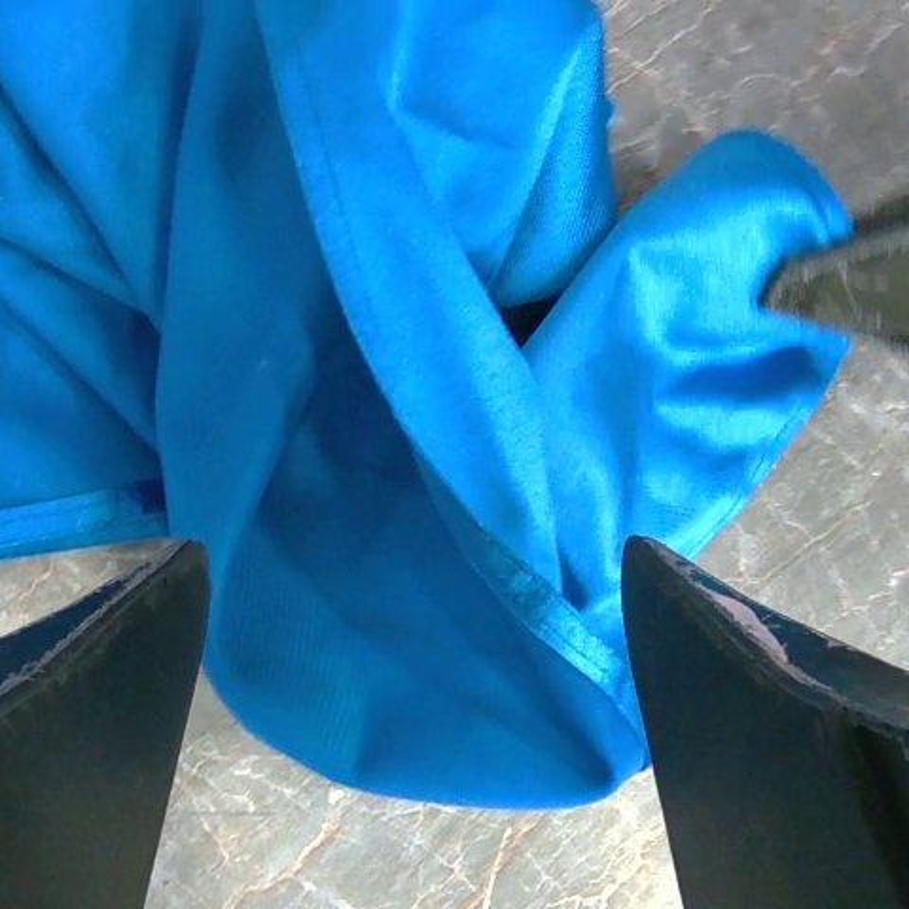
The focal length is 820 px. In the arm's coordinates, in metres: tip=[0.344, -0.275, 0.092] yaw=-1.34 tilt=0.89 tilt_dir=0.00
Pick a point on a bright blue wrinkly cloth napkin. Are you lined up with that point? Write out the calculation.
Bright blue wrinkly cloth napkin: at (177, 222)
Spot straight below the gripper: (369, 535)
Offset right in the picture ≈ -0.040 m
Offset up in the picture ≈ 0.069 m
Picture right, in the arm's axes = (cos(yaw), sin(yaw)) = (cos(-1.34), sin(-1.34)) = (0.229, -0.973)
Picture up, in the arm's axes = (-sin(yaw), cos(yaw)) = (0.973, 0.229)
Move = offset right × picture right + offset up × picture up = -0.040 × (0.229, -0.973) + 0.069 × (0.973, 0.229) = (0.058, 0.055) m
New position = tip + move = (0.344, -0.275) + (0.058, 0.055) = (0.402, -0.220) m
Distance to move = √(0.058² + 0.055²) = 0.080 m
Lined up (within 0.02 m)? 0.080 ≥ 0.02, so no
